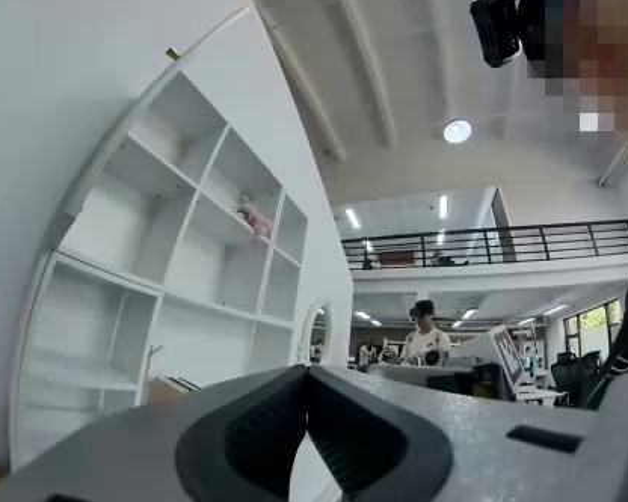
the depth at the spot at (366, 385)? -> 83 mm
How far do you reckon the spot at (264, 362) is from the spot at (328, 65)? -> 5496 mm
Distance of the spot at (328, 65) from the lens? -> 4100 mm
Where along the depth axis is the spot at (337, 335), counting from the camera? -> 2349 mm
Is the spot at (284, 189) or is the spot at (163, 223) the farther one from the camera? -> the spot at (284, 189)
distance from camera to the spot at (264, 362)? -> 1056 mm
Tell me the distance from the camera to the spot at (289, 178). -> 1679 mm
